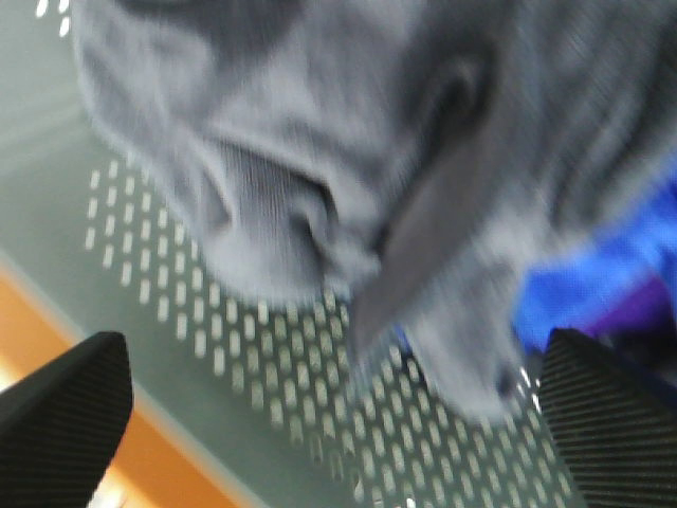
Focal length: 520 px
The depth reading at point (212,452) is 43.3 cm.
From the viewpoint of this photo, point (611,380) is 9.5 cm away.
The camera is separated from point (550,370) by 11.8 cm.
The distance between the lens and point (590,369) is 10.1 cm.
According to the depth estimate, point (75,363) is 9.9 cm from the camera.
